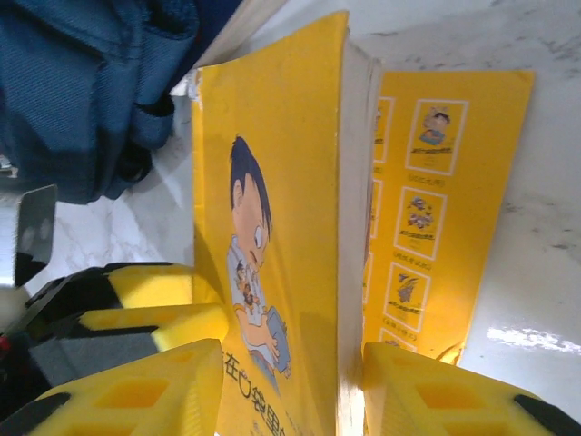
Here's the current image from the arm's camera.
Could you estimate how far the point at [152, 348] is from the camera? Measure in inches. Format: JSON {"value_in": 5.6}
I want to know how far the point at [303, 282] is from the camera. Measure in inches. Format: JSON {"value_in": 4.0}
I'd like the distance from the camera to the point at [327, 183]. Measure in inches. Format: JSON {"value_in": 3.4}
